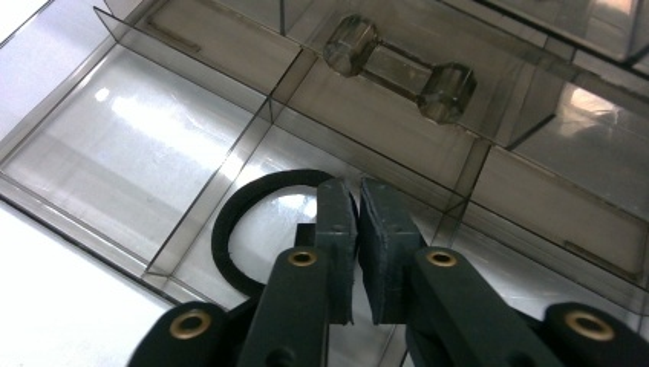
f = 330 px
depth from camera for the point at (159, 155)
I'd say 0.122 m.
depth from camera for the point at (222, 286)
I'd say 0.108 m.
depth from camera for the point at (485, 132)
I'd say 0.089 m.
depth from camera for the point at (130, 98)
I'd say 0.129 m.
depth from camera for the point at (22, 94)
I'd say 0.125 m.
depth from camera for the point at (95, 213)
I'd say 0.112 m.
